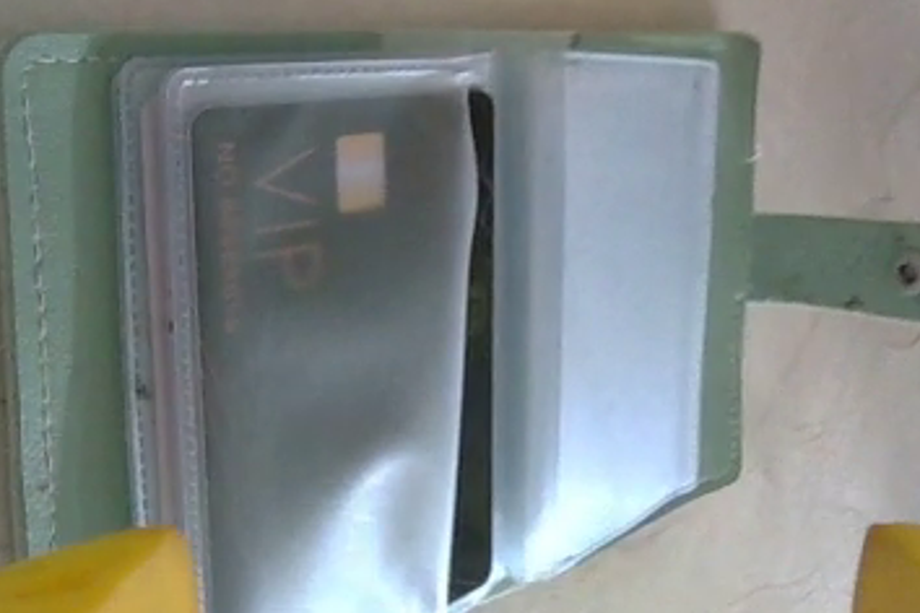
Query: Say whether the grey credit card is more than 0.4 in off the line the gripper points along. Write 1 for yes and 0 for no.
Result: 1
Query: To get the grey credit card to the sage-green card holder @ [378, 310], which way does it have to go in the frame: down or up?
Result: down
Query: Quick question: does the sage-green card holder @ [378, 310] need to move left to line up with the motionless gripper? Write 1 for yes and 0 for no.
Result: 0
